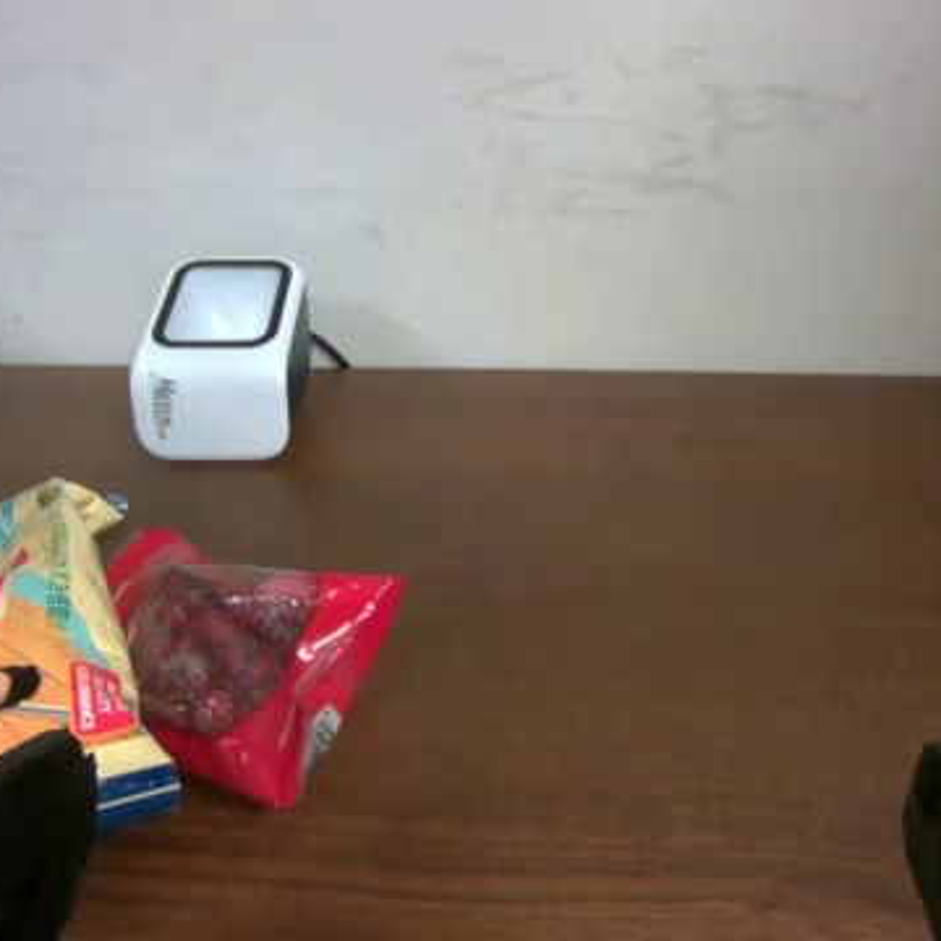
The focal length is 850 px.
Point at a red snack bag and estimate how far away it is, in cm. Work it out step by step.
Pixel: (252, 639)
Edge pixels: (213, 781), (257, 568)
Size in pixels = √((257 - 213)² + (781 - 568)²) = 217 px
Physical size ≈ 7.8 cm
Distance from the camera = focal length × physical size / size in pixels = 850 × 7.8 / 217 = 30.6 cm
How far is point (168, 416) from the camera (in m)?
0.48
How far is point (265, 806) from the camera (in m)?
0.29
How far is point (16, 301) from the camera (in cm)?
60.9
